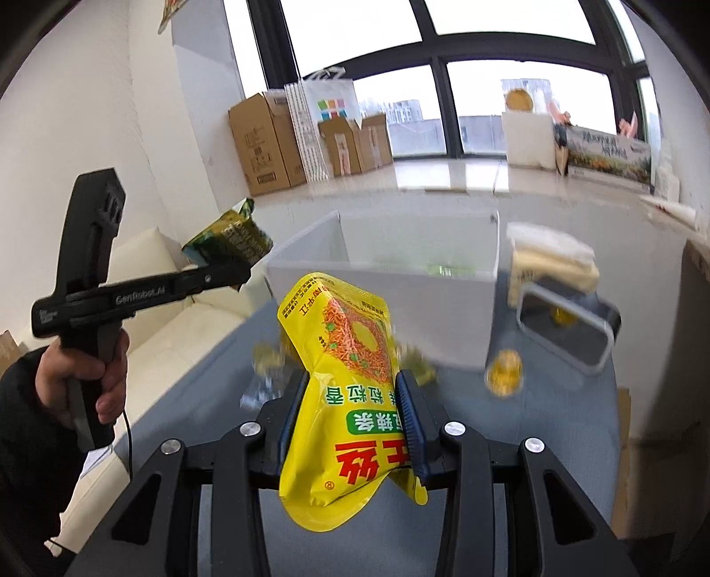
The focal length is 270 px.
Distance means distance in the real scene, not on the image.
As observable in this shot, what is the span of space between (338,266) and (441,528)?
267 millimetres

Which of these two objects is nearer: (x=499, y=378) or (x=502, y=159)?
(x=499, y=378)

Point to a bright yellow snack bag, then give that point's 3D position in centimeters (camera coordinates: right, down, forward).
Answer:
[342, 369], at (-0.3, 2.4, 10.2)

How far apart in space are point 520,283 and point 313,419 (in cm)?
34.0

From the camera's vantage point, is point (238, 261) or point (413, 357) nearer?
point (238, 261)

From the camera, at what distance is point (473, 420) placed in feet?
0.75

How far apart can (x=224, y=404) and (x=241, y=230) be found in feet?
0.77

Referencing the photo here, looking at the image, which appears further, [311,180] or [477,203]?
[311,180]

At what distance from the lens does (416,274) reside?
24.5 cm

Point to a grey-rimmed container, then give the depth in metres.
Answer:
(568, 329), 0.276 metres

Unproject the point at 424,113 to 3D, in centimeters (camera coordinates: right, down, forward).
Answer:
(29.1, -75.5, 84.3)

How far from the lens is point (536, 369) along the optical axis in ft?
0.82

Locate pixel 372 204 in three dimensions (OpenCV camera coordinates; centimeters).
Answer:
(4.9, -22.6, 57.6)

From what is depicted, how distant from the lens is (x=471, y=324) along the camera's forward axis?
0.811ft

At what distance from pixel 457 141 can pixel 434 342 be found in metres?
0.91

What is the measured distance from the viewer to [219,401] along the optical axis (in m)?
0.32

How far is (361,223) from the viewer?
472 mm

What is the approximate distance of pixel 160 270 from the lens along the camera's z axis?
3.532 ft

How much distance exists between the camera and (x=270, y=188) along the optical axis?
3.044ft
